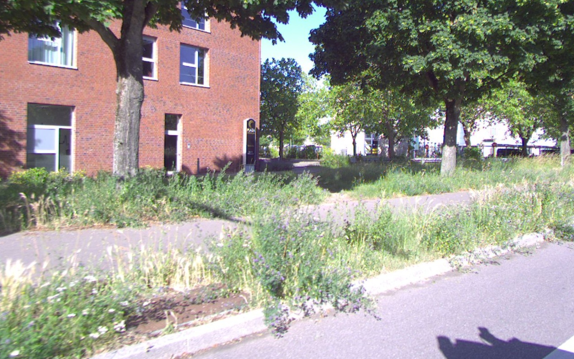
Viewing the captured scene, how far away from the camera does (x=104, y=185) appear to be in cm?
742

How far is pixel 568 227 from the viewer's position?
7643 millimetres

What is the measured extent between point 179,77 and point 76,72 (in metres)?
5.45

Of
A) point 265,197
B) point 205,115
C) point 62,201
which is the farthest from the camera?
point 205,115

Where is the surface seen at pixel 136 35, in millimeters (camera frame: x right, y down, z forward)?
(-2777, -2536, 8014)

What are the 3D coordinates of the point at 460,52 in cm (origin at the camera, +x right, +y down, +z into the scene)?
(465, -327, 1196)

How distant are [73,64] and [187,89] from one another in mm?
6067

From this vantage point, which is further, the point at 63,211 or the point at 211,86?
the point at 211,86

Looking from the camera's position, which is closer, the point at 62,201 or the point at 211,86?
the point at 62,201

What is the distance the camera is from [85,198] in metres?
6.31

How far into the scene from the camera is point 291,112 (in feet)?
140

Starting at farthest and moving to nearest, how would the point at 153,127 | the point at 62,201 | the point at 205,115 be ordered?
1. the point at 205,115
2. the point at 153,127
3. the point at 62,201

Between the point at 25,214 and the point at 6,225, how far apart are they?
1.52 ft

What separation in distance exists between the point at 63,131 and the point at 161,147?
15.9ft

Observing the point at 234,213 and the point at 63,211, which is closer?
the point at 63,211

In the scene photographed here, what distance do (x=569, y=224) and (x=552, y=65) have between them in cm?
1017

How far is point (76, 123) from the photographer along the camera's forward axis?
19.7 m

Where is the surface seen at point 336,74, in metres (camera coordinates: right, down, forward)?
(2.02, -4.13, 18.19)

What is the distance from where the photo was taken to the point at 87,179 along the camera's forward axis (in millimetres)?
7187

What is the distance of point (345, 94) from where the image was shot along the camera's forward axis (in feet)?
116

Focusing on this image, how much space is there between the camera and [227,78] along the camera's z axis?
85.3ft

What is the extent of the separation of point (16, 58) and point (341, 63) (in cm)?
1335

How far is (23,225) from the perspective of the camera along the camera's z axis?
608cm
